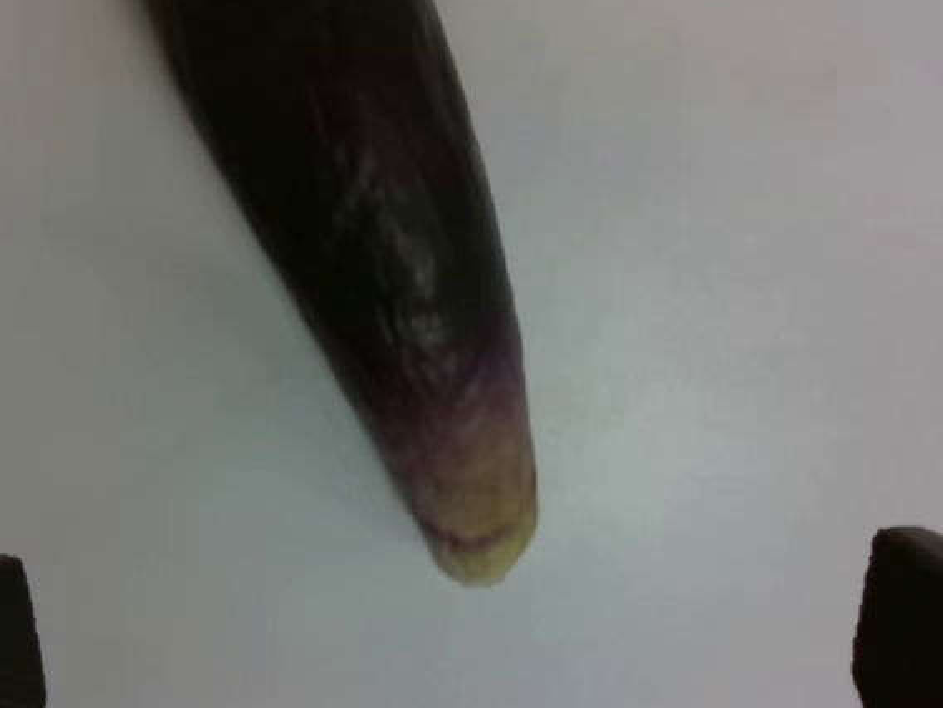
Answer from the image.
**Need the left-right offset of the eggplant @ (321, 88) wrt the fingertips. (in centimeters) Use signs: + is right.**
-1.7

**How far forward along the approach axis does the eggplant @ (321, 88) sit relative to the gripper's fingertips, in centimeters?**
5.5

